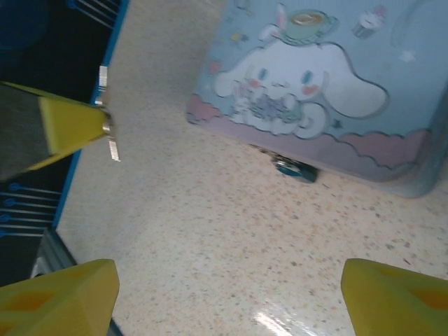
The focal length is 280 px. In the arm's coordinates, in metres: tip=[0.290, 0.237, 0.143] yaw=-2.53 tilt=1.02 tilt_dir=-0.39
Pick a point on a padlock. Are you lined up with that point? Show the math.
Padlock: pixel (294, 168)
Going straight down, the gripper lands at: (357, 269)
Offset right in the picture ~ -0.021 m
Offset up in the picture ~ 0.070 m
Picture right, in the arm's axes = (cos(yaw), sin(yaw)) = (cos(-2.53), sin(-2.53)) = (-0.819, -0.574)
Picture up, in the arm's axes = (-sin(yaw), cos(yaw)) = (0.574, -0.819)
Move = offset right * picture right + offset up * picture up = -0.021 * (-0.819, -0.574) + 0.070 * (0.574, -0.819) = (0.057, -0.045) m
New position = tip + move = (0.290, 0.237) + (0.057, -0.045) = (0.347, 0.192) m
Length of the move = sqrt(0.057**2 + (-0.045)**2) = 0.073 m
Lined up (within 0.02 m)? 0.073 >= 0.02, so no
